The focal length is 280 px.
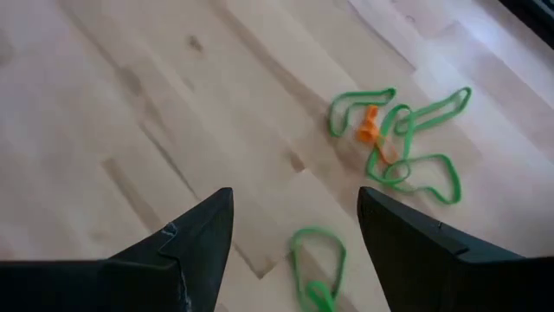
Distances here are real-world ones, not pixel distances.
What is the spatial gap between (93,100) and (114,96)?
1.8 cm

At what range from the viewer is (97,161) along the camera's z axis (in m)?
0.23

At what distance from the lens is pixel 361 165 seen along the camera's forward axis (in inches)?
9.53

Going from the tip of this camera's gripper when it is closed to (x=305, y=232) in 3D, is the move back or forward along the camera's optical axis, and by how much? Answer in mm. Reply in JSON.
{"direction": "forward", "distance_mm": 118}

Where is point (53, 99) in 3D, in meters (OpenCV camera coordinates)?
(-0.194, -0.049, 0.243)

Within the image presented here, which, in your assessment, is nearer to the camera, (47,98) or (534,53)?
(47,98)

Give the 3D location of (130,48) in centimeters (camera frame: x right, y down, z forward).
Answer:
(-13.3, -9.8, 25.7)

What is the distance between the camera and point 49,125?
23.7 centimetres

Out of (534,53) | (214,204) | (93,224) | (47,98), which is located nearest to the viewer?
(214,204)

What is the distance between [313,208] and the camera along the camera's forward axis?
23.2 centimetres

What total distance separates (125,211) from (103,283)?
21.7cm

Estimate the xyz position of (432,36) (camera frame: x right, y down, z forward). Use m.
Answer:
(0.156, -0.117, 0.275)

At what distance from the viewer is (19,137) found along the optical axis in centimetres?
23.4

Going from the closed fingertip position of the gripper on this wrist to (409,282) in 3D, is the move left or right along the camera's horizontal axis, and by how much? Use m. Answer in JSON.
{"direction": "right", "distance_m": 0.026}

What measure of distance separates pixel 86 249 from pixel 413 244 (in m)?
0.24

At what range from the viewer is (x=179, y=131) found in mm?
241

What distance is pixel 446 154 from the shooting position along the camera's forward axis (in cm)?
24.7

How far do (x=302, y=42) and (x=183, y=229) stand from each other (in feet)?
0.78

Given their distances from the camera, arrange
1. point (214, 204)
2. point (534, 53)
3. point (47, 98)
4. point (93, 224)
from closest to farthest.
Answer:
point (214, 204), point (93, 224), point (47, 98), point (534, 53)

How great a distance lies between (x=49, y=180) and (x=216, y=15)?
0.21 m

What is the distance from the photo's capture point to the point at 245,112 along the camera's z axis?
0.25m

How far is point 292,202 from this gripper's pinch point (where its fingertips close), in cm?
12.5

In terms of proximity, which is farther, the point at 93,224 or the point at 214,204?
the point at 93,224

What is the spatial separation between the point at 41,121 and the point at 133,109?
0.08 metres

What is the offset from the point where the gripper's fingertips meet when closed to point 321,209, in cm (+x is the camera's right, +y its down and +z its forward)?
(2.8, 2.6, 12.3)

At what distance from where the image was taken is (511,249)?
0.758 ft
